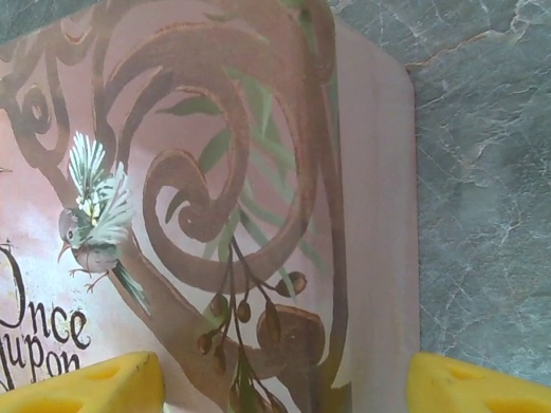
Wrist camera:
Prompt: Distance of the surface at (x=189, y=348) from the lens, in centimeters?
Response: Roughly 8.5 centimeters from the viewpoint.

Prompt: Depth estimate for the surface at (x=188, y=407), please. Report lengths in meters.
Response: Roughly 0.087 meters.

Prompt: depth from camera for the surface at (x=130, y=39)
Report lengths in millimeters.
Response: The camera is 85 millimeters from the surface at (x=130, y=39).

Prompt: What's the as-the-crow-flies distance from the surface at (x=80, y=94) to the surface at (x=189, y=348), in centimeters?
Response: About 6.2 centimeters.

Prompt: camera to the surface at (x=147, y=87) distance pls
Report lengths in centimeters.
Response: 8.4 centimeters or so.

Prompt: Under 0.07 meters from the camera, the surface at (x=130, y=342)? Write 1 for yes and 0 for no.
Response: 0

